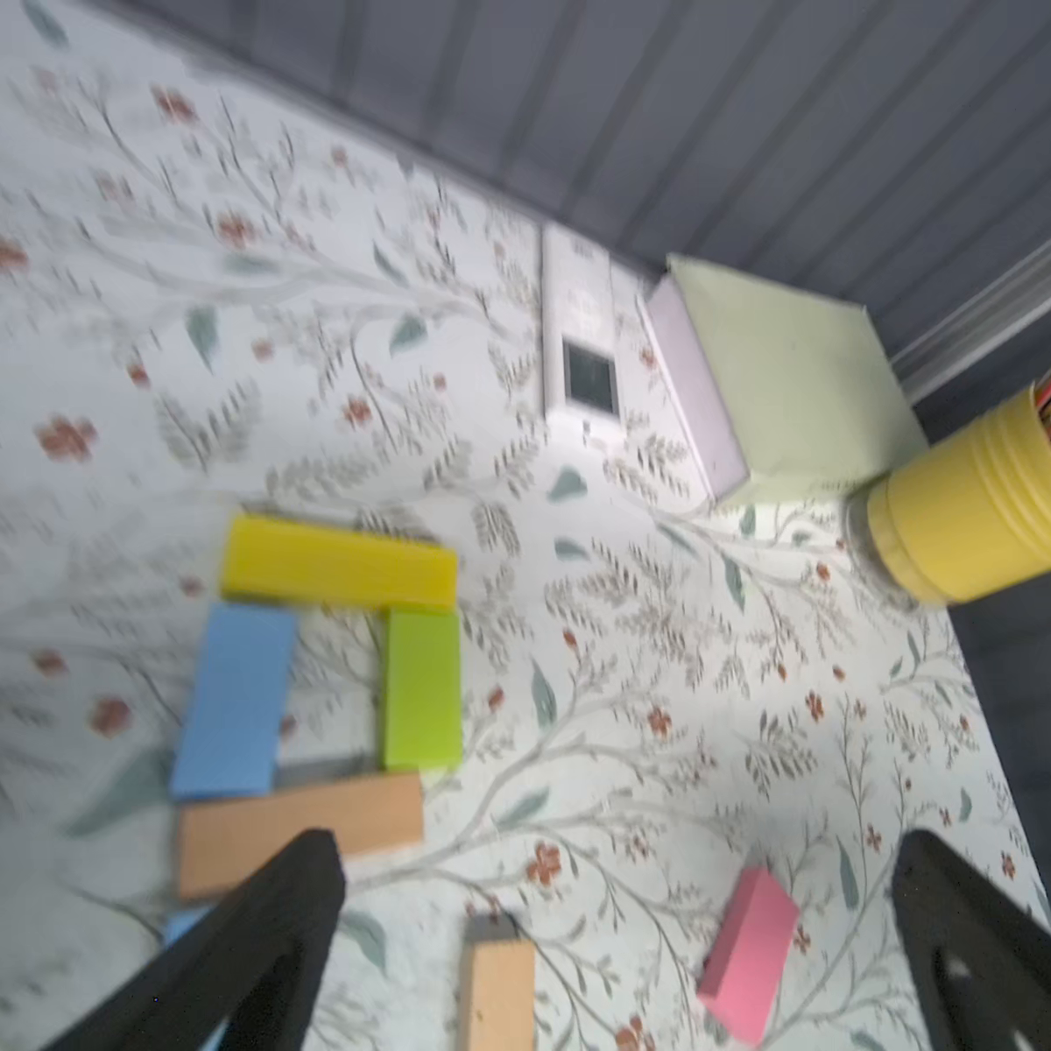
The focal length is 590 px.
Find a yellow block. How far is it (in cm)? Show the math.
Pixel: (285, 560)
Edge pixels: (337, 604), (342, 530)
Apparent size = √((342 - 337)² + (604 - 530)²) = 74 px
Physical size ≈ 3.0 cm
Depth = focal length · physical size / apparent size = 590 · 3.0 / 74 = 23.9 cm
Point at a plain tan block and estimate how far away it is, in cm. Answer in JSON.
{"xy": [232, 837], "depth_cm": 19.0}
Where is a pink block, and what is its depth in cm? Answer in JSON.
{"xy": [751, 947], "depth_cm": 27.5}
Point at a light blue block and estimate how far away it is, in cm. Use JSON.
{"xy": [226, 757], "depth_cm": 19.7}
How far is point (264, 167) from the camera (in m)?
0.322
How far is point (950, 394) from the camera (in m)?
0.651
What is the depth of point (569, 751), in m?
0.281
